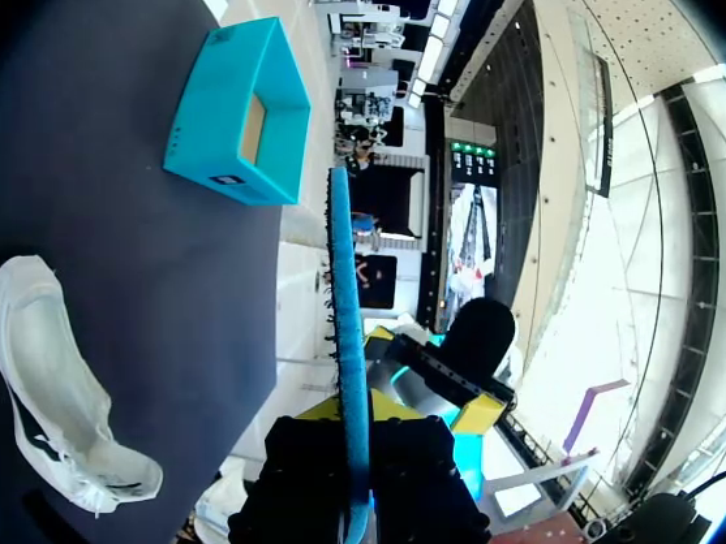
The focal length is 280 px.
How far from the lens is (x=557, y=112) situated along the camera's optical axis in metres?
4.101

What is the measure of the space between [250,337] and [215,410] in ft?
0.883

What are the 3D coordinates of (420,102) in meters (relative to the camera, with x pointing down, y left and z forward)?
(-5.103, -1.696, 6.999)

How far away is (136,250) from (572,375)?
5571 millimetres

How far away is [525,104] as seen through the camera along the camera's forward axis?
196.98 inches

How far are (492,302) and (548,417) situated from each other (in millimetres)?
5480

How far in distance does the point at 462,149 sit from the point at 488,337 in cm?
798.3

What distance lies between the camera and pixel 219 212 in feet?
1.733

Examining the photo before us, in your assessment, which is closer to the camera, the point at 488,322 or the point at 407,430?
the point at 407,430

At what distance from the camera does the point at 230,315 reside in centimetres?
61.1

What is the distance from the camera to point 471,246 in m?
6.879

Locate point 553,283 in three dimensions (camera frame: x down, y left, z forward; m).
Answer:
(0.180, -3.883, 4.667)

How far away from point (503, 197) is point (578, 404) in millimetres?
5354

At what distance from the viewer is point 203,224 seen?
0.471 m

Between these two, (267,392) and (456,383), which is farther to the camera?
(267,392)

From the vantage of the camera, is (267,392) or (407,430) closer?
(407,430)

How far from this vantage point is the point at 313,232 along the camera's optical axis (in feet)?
17.666

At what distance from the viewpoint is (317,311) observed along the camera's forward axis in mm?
6072

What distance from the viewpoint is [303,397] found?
4.655 m

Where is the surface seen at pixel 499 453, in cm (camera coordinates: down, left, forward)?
(229.4, -175.5, 263.3)

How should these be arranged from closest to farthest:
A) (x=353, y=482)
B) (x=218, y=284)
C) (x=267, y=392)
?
(x=353, y=482)
(x=218, y=284)
(x=267, y=392)

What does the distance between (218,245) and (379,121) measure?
7.345m

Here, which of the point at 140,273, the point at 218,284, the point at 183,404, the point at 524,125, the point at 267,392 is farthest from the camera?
the point at 524,125
